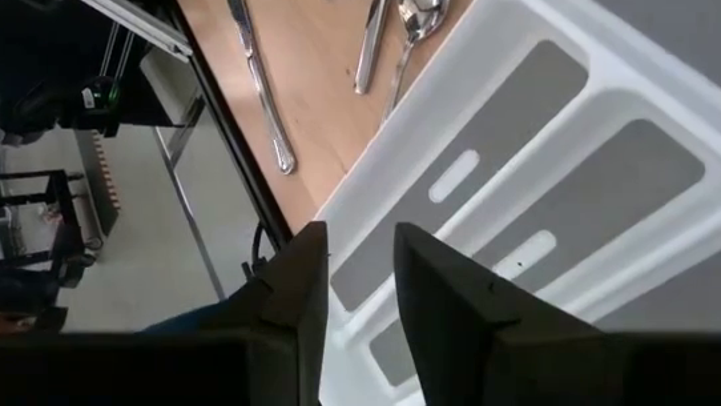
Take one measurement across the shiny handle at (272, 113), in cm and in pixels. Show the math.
True span ≈ 11.3 cm
Edge pixels: (255, 56), (290, 173)
Span in the image = √((290 − 255)² + (173 − 56)²) = 122 px
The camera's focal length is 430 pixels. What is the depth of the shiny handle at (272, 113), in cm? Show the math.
Depth = focal length × true span ÷ span in the image = 430 × 11.3 ÷ 122 = 39.8 cm
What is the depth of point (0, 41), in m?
2.082
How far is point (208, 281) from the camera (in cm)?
214.8
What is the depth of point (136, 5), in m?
0.486
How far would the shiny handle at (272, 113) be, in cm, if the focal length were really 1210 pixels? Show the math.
Depth = focal length × true span ÷ span in the image = 1210 × 11.3 ÷ 122 = 112.1 cm
